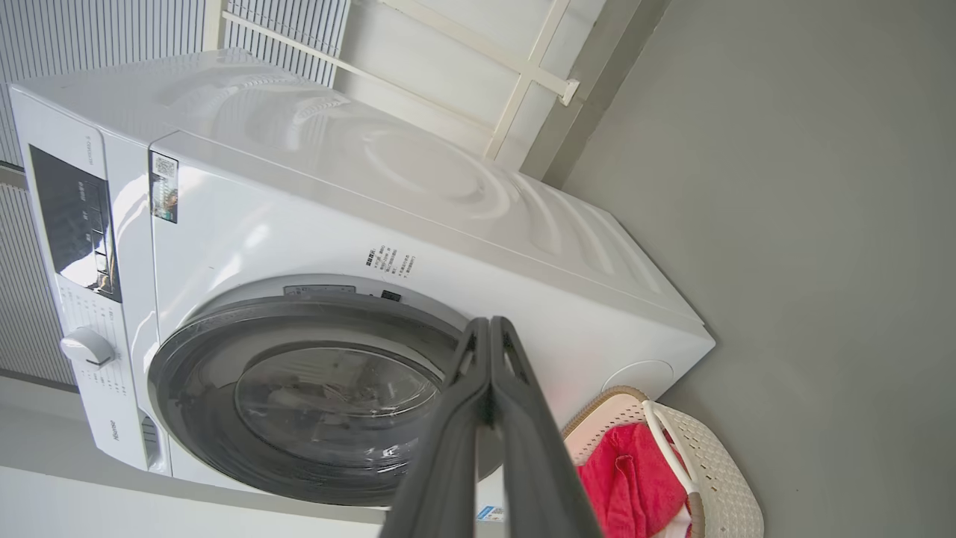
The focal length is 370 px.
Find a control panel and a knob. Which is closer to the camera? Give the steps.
Control panel: at (72, 216), depth ≈ 35.9 cm
Knob: at (85, 347), depth ≈ 43.9 cm
Compare the depths: 35.9 < 43.9
Answer: control panel
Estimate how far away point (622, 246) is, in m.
0.738
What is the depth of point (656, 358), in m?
0.524
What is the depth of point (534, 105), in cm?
125.4
